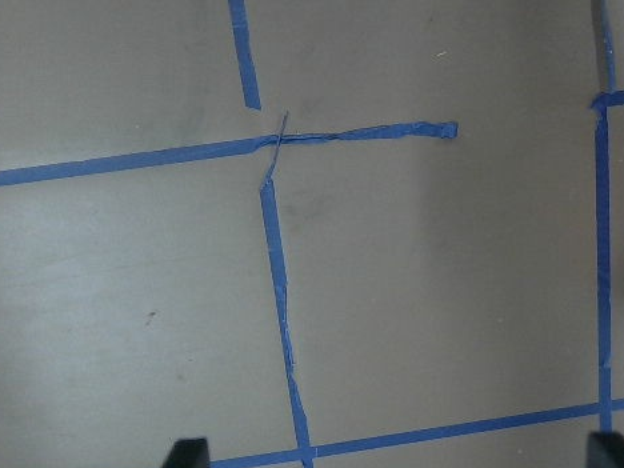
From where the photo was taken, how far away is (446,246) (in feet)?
1.433

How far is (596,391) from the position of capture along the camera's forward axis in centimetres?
46.6

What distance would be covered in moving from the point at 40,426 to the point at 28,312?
0.087 meters

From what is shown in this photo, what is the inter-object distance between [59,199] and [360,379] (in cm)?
24.6

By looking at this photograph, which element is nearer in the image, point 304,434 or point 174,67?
point 174,67

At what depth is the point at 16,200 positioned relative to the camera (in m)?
0.424

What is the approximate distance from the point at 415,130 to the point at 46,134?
244 mm

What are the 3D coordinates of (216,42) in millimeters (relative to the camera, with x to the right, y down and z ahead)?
(-61, -124, 403)

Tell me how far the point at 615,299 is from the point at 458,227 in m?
0.134

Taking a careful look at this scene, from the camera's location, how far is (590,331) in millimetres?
454

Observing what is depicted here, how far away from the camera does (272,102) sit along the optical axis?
0.412 metres

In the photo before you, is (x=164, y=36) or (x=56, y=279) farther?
(x=56, y=279)

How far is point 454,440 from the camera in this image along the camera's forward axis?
0.473 meters

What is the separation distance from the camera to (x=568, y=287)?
17.55 inches

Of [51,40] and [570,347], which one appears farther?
[570,347]

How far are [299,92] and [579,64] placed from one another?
0.626 feet

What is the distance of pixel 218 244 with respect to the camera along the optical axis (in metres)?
0.434

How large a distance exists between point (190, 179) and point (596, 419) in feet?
1.171

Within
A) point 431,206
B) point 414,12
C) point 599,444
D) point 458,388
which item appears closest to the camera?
point 599,444

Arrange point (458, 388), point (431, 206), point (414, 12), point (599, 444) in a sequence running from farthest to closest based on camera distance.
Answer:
1. point (458, 388)
2. point (431, 206)
3. point (414, 12)
4. point (599, 444)

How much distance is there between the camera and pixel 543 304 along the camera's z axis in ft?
1.472

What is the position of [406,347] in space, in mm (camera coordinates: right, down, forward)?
(69, 84, 454)

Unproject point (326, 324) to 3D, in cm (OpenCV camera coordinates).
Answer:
(1.0, 6.6, 44.9)
